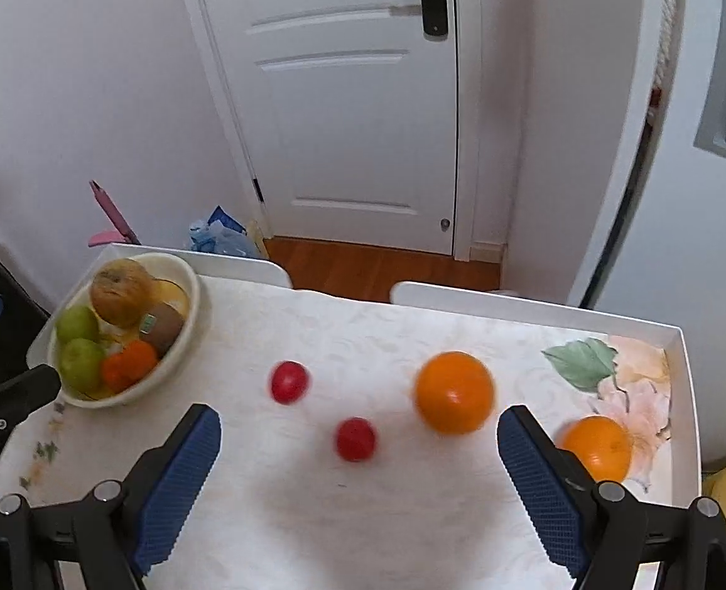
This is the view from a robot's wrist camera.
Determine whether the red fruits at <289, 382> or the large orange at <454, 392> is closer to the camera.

large orange

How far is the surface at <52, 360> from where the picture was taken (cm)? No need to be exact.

31

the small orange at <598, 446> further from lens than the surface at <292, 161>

no

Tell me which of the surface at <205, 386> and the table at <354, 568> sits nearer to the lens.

table at <354, 568>

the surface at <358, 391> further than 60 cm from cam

no

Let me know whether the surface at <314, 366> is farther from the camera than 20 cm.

yes

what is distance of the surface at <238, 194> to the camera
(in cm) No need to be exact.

142

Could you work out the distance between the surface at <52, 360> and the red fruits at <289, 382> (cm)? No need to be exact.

28

